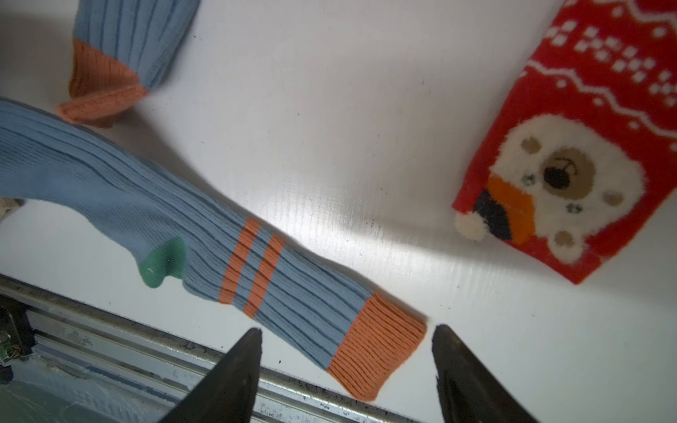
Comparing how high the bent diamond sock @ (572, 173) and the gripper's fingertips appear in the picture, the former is higher.
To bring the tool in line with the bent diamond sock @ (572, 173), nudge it right.
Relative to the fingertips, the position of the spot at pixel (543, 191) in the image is higher.
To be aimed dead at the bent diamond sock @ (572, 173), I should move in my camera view up.
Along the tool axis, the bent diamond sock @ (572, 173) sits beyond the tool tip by 3.9 cm.
